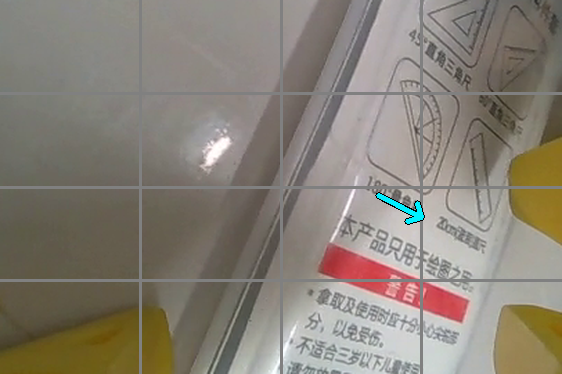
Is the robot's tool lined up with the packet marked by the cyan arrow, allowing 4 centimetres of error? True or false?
True
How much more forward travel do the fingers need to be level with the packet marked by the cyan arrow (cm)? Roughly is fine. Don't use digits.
Four centimetres
